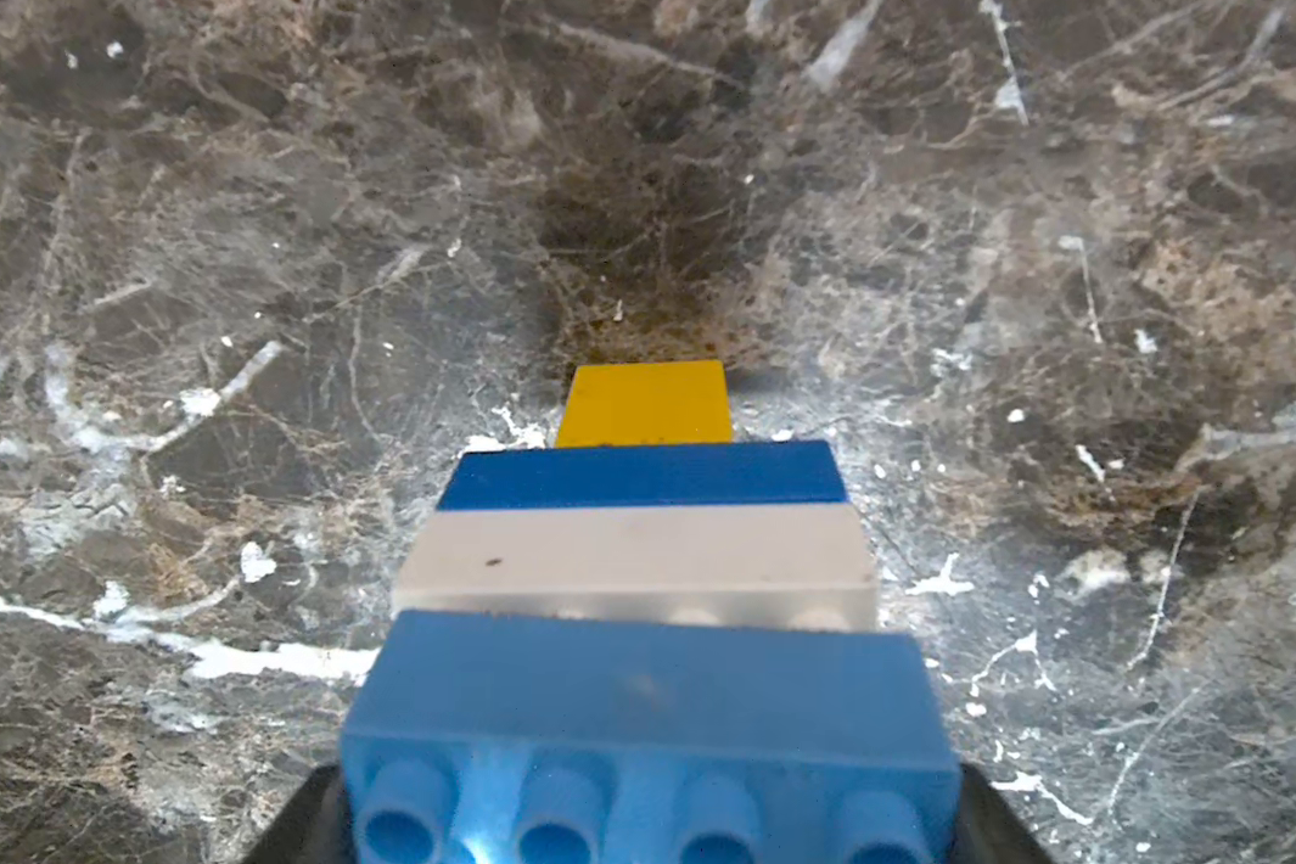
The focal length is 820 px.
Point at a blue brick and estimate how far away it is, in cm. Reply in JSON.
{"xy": [668, 804], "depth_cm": 8.2}
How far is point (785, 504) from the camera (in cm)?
11.8
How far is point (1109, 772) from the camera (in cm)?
21.0
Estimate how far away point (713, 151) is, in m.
0.16
